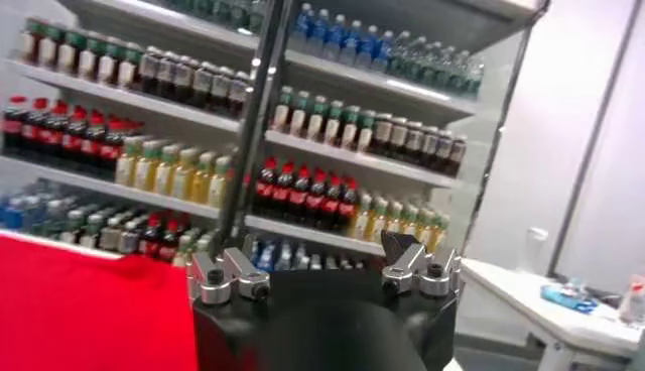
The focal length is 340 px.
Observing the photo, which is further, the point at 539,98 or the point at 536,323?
the point at 539,98

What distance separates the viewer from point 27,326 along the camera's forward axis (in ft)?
1.011

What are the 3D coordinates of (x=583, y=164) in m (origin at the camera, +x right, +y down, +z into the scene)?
(1.555, -0.148, 2.003)

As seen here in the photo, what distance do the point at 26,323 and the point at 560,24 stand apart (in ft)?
7.930

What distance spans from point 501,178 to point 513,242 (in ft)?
1.411

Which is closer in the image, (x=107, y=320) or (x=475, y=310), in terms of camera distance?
(x=107, y=320)

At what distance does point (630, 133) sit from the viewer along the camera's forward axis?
6.422 ft

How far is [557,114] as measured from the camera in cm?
193.9

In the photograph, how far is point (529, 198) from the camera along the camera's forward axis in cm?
203.8

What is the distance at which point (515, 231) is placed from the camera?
2082 millimetres

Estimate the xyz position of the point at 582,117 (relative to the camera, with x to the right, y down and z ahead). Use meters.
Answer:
(1.503, -0.422, 1.944)

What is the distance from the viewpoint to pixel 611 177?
6.601 feet

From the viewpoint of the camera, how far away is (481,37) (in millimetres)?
1274

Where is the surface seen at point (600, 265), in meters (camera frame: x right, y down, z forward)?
(1.761, 0.490, 2.127)

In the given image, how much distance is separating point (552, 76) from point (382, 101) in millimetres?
1286

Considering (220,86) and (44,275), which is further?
(220,86)

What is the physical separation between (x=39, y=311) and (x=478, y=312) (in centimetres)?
217.5

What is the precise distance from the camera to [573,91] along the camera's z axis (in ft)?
6.275

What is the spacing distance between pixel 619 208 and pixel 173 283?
2.583m

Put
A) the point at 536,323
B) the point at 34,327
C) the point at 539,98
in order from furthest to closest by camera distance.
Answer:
the point at 539,98, the point at 536,323, the point at 34,327

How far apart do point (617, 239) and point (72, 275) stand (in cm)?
273.9

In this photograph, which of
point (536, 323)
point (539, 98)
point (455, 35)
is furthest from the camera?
point (539, 98)

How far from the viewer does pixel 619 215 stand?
2.057 metres
